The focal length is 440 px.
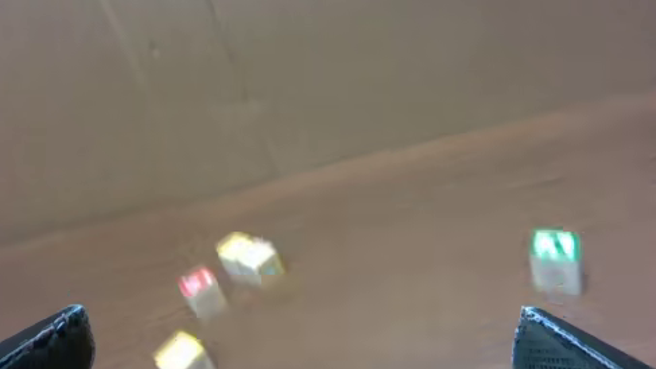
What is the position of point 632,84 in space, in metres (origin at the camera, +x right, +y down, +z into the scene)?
(0.381, -0.126, 0.565)

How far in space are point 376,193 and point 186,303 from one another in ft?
0.817

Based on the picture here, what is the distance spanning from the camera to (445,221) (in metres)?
0.444

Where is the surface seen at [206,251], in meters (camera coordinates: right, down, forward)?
(-0.150, 0.082, 0.532)

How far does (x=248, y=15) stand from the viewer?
55.6cm

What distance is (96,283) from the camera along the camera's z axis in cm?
54.3

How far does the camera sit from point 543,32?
54.4 cm

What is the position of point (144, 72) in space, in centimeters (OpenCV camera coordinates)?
(-26.0, -16.0, 59.8)

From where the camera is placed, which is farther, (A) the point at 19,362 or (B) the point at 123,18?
(B) the point at 123,18

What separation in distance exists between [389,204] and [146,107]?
1.256 ft

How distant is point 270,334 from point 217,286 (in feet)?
0.259

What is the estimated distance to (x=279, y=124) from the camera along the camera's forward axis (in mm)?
622

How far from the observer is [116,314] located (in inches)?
18.46

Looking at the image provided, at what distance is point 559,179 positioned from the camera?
449 millimetres

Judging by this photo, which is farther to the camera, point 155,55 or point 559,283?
point 155,55

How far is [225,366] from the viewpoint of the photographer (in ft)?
1.169

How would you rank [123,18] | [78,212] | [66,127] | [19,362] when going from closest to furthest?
[19,362], [123,18], [66,127], [78,212]

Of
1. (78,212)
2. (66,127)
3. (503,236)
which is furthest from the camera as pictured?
(78,212)

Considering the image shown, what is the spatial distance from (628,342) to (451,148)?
1.073 feet

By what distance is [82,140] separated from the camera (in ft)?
2.156

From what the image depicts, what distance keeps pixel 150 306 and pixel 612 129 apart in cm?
54.3

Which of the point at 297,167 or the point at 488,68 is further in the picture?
the point at 297,167

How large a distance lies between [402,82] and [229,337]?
382mm
